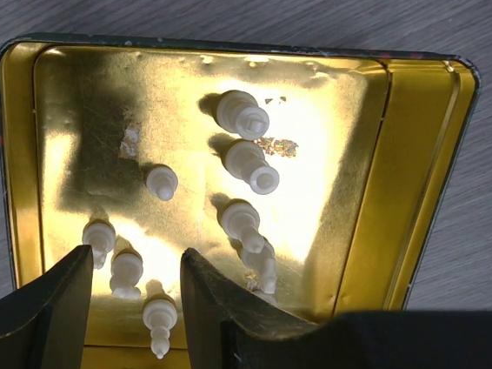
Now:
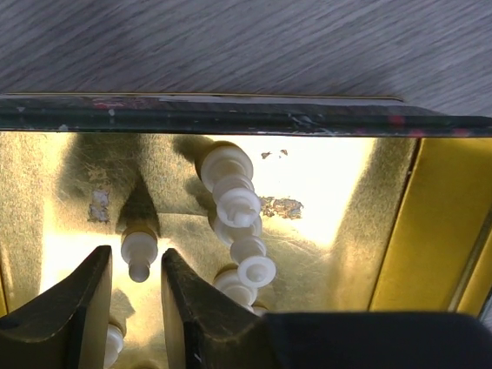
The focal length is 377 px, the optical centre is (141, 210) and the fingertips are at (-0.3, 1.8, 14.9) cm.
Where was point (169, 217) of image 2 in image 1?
[188, 154]
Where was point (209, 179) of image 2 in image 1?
[224, 117]
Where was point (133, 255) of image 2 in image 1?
[158, 182]
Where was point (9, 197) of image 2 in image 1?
[55, 130]
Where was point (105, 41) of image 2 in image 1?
[143, 3]
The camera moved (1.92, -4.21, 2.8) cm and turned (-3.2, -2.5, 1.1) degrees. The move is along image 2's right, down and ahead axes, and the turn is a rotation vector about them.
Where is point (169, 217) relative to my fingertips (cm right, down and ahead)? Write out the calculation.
Same point in image 1: (188, 154)
Lens distortion: small
With the camera's turn undone = (188, 154) rotated by (3.2, 2.5, -1.1) degrees = (204, 131)
Shift in y = 131 - 217 = -86 px
Pixels from centre = 131 - 210 = -79 px
Depth = (focal length × move down - pixels from centre × move ahead) / shift = (377 × (-4.21) - (-79) × 2.8) / (-86) = (-1587.17 - (-221.2)) / (-86) = -1365.97 / (-86) = 15.9 cm
Right of the camera = (x - centre x) × depth / focal length = (169 - 141) × 15.9 / 377 = 1.2 cm
Down from the camera = (y - centre y) × depth / focal length = (217 - 210) × 15.9 / 377 = 0.3 cm
From the fingertips = (right, down, depth) - fingertips = (1.2, 0.3, 15.9) - (-0.3, 1.8, 14.9) = (1.5, -1.5, 1.0) cm
Would closing now pinch that exact spot? no
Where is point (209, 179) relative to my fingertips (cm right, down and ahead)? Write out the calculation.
Same point in image 1: (224, 117)
Lens distortion: small
With the camera's turn undone = (224, 117) rotated by (3.2, 2.5, -1.1) degrees = (241, 91)
Shift in y = 91 - 179 = -88 px
Pixels from centre = 91 - 210 = -119 px
Depth = (focal length × move down - pixels from centre × move ahead) / shift = (377 × (-4.21) - (-119) × 2.8) / (-88) = (-1587.17 - (-333.2)) / (-88) = -1253.97 / (-88) = 14.2 cm
Right of the camera = (x - centre x) × depth / focal length = (209 - 141) × 14.2 / 377 = 2.6 cm
Down from the camera = (y - centre y) × depth / focal length = (179 - 210) × 14.2 / 377 = -1.2 cm
From the fingertips = (right, down, depth) - fingertips = (2.6, -1.2, 14.2) - (-0.3, 1.8, 14.9) = (2.9, -3.0, -0.7) cm
Would closing now pinch that exact spot? no
